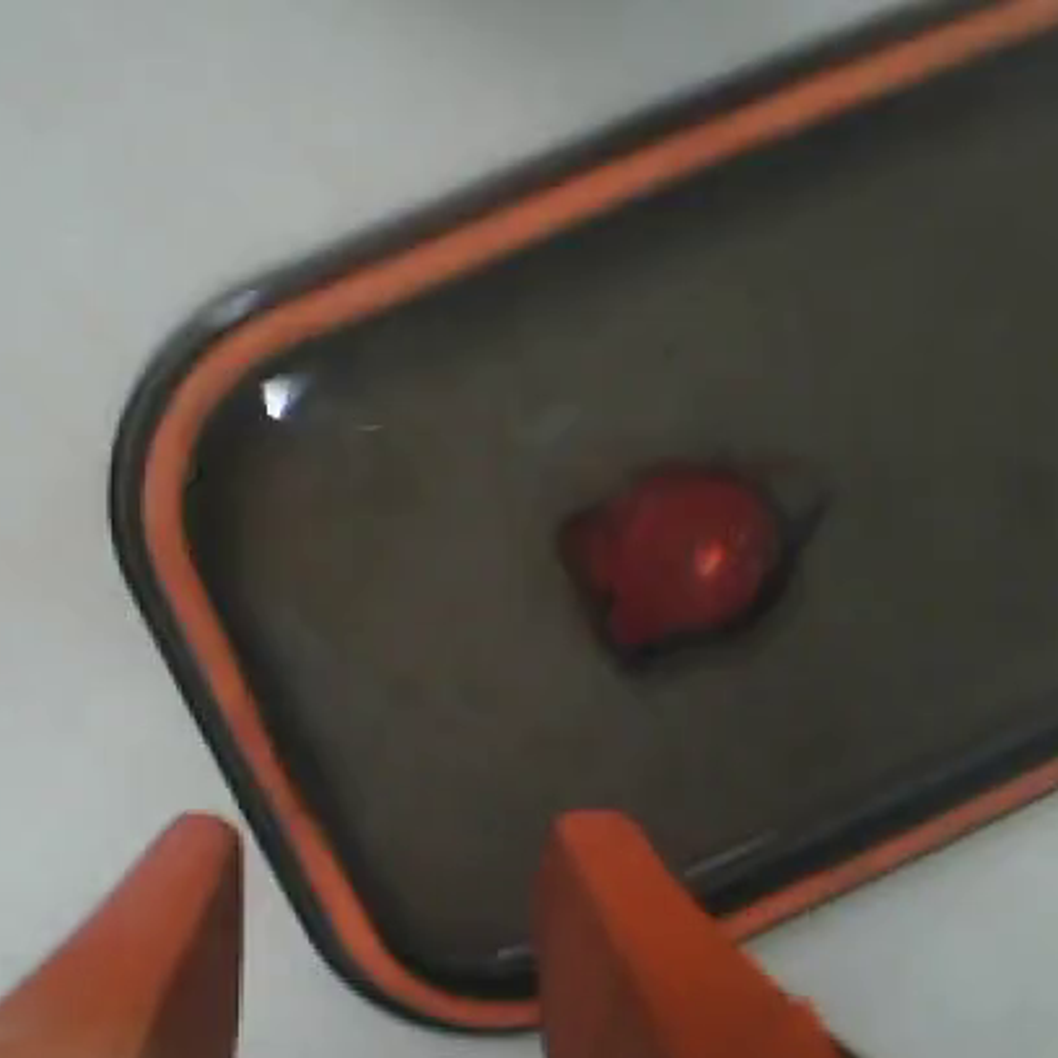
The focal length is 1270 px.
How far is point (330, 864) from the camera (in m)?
0.227
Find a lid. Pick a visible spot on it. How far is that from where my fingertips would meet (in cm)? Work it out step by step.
Where the fingertips would meet: pixel (406, 906), depth ≈ 12.0 cm
Lid: pixel (934, 364), depth ≈ 23.6 cm
Ahead = object depth - fingertip depth = 23.6 - 12.0 = 11.6 cm
Right of the fingertips ≈ 9.6 cm
Down from the fingertips ≈ -6.9 cm
Distance = √(ahead² + right² + down²) = √(11.6² + 9.6² + (-6.9)²) = 16.6 cm
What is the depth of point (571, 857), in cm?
10.6
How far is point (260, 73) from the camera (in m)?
0.206
